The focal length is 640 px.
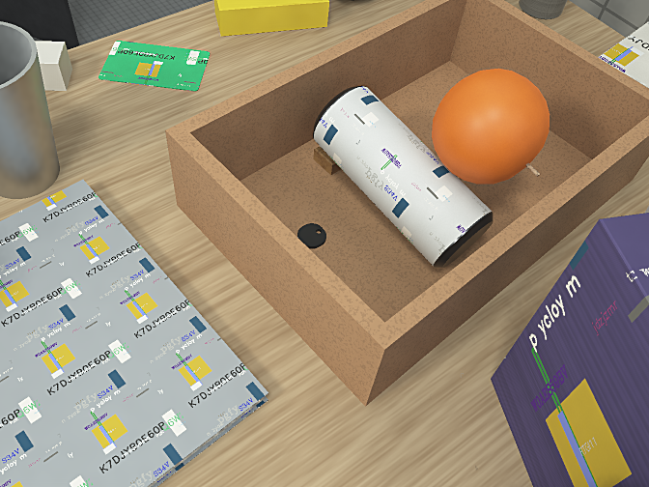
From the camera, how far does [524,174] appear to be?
514mm

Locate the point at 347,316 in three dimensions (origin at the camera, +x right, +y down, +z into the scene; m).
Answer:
(0.012, 0.039, 0.345)

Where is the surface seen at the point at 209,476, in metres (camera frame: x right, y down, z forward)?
(-0.064, 0.130, 0.358)

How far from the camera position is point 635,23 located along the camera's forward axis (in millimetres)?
788

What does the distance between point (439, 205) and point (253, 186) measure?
14.6 cm

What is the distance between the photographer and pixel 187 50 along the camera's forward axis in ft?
1.885

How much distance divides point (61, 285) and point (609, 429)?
0.324 metres

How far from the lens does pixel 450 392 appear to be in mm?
400

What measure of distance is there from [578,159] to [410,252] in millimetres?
178

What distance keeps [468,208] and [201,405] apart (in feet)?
0.674

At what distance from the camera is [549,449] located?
34.6 centimetres

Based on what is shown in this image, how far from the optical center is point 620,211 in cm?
50.3

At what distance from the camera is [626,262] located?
265mm

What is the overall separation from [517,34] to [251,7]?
230 millimetres

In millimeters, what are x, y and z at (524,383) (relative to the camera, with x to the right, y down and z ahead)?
(112, 78, 363)

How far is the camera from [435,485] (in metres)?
0.366

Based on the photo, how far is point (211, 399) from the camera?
0.373 meters
